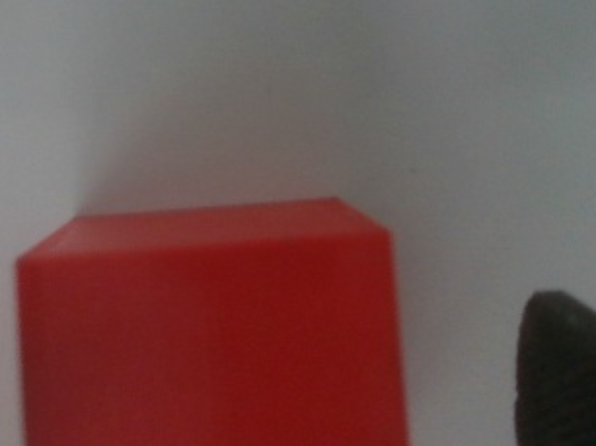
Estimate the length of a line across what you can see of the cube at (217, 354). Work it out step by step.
Real size ≈ 5.9 cm
Edges: (22, 366), (399, 343)
Size in the image = √((399 - 22)² + (366 - 343)²) = 378 px
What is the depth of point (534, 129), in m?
0.17
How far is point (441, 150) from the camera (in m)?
0.17
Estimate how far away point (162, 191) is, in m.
0.17
